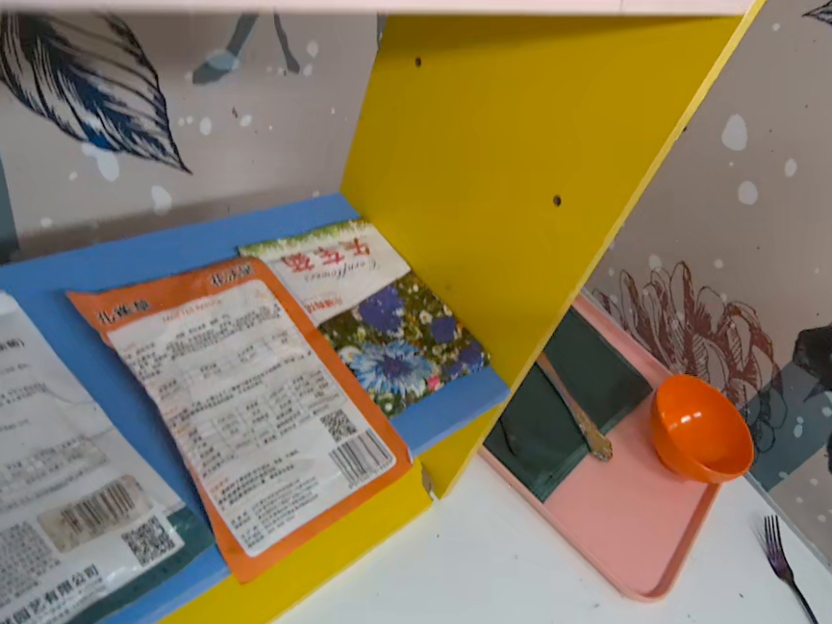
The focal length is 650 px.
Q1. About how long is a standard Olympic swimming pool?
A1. 50 metres

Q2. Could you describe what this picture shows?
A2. A tilted view shows a blue and yellow shelf holding printed packets, next to a white surface with a pink tray, an orange bowl and a fork, against a wall patterned with leaves and flowers.

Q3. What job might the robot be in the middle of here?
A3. It may be sorting or tidying items on a shelf and setting out tableware, though no action is clearly underway.

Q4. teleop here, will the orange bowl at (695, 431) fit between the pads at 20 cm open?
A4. Yes.

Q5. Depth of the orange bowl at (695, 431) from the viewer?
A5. 66.8 cm.

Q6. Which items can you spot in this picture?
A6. There are three printed packets on a blue and yellow shelf, a pink tray with a dark green cloth and a utensil, an orange bowl and a fork.

